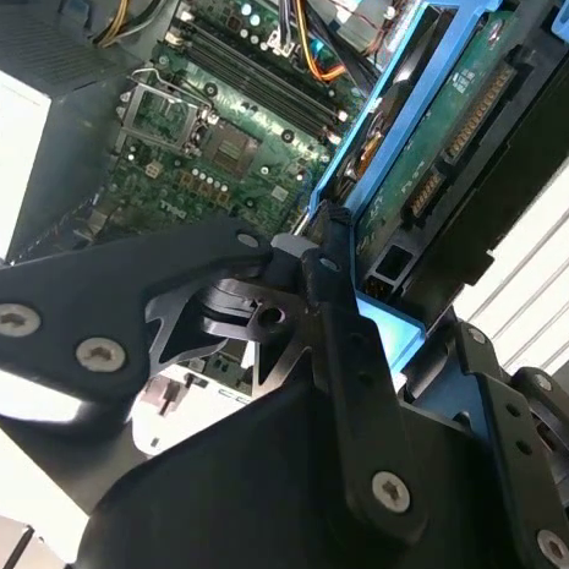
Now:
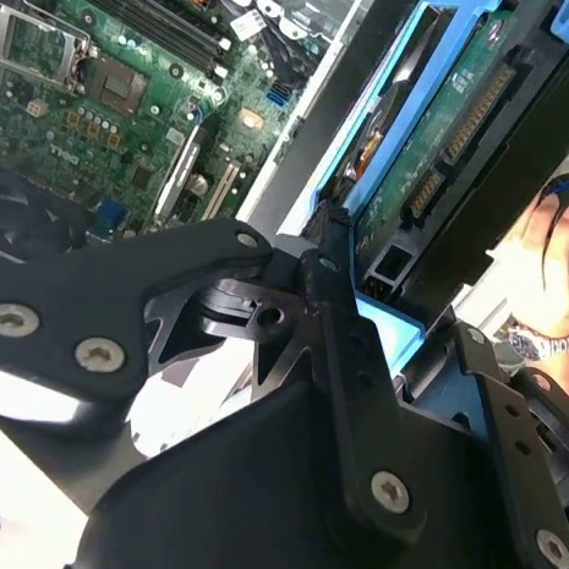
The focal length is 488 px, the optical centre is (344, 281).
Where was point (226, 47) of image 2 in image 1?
[343, 118]
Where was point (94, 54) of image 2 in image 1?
[213, 121]
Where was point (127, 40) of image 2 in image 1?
[245, 109]
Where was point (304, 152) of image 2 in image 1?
hidden
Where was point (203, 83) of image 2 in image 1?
[312, 147]
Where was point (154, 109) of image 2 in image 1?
[264, 170]
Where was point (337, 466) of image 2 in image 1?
on the gripper
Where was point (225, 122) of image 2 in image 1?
hidden
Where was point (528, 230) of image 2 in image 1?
out of view
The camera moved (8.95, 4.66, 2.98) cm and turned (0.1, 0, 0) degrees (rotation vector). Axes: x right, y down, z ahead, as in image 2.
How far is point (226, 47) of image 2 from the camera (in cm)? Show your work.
Match in image 1: (343, 118)
Lens distortion: small
Corrected for the turn = (343, 118) rotated by (-0.1, 0, 0) degrees = (343, 119)
Parallax in x = 343 − 226 = 117 px
Pixels from centre = 343 − 344 = -1 px
Depth = (focal length × move right − pixels from centre × move ahead) ÷ parallax = (488 × 8.95 − (-1) × 2.98) ÷ 117 = (4367.6 − (-2.98)) ÷ 117 = 4370.58 ÷ 117 = 37.4 cm
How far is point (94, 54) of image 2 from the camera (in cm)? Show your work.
Match in image 1: (213, 121)
Lens distortion: small
Corrected for the turn = (213, 121) rotated by (-0.1, 0, 0) degrees = (213, 122)
Parallax in x = 213 − 94 = 119 px
Pixels from centre = 213 − 344 = -131 px
Depth = (focal length × move right − pixels from centre × move ahead) ÷ parallax = (488 × 8.95 − (-131) × 2.98) ÷ 119 = (4367.6 − (-390.38)) ÷ 119 = 4757.98 ÷ 119 = 40.0 cm
